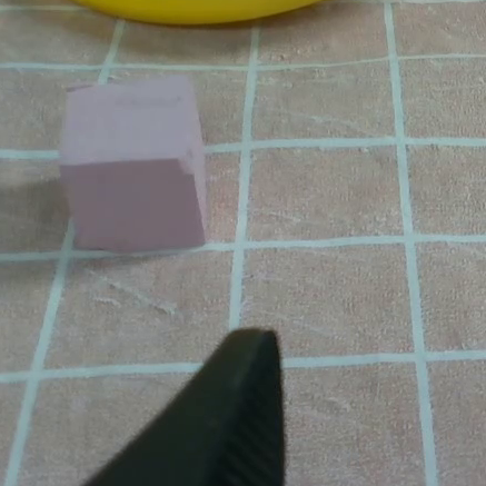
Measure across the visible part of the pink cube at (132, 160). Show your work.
Physical span ≈ 4.7 cm
Edge pixels: (126, 83), (139, 250)
Apparent span = √((139 − 126)² + (250 − 83)²) = 168 px
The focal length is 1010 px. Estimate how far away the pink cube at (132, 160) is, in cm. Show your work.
Depth = focal length × physical span ÷ apparent span = 1010 × 4.7 ÷ 168 = 28.3 cm
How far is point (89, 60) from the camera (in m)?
0.345
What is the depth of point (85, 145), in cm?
26.5
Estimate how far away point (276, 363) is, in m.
0.111
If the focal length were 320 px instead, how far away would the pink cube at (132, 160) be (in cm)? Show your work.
Depth = focal length × physical span ÷ apparent span = 320 × 4.7 ÷ 168 = 9.0 cm
